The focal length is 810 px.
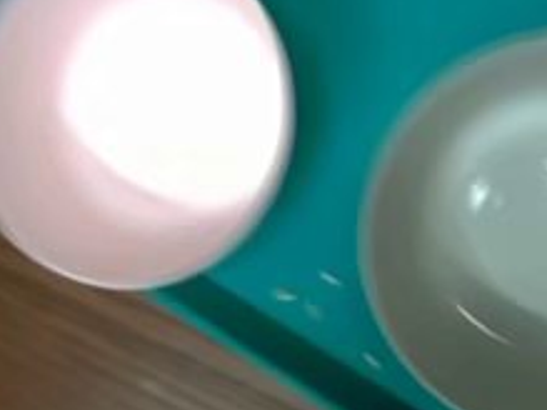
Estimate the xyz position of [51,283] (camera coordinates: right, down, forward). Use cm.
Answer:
(-9.2, 3.3, 33.8)

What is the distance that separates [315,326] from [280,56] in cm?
10.5

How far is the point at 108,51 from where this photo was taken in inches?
11.47

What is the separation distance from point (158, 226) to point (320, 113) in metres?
0.07

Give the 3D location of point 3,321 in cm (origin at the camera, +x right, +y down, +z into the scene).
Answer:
(-11.5, 4.9, 34.5)

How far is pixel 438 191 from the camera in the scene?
0.28 m

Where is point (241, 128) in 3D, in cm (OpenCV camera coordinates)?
(-1.1, -2.6, 27.9)

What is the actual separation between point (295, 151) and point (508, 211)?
0.08 metres

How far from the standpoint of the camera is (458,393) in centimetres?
24.9

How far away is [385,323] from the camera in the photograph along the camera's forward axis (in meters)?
0.25

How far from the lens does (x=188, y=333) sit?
321 millimetres

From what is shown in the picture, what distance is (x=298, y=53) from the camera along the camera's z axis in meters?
0.30

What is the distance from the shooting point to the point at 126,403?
330 millimetres

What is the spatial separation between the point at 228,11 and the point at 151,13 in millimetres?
31

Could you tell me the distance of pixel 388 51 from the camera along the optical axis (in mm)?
293

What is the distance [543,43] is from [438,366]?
0.338 ft

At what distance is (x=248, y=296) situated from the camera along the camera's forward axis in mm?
310

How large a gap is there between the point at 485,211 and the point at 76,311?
16.9 centimetres
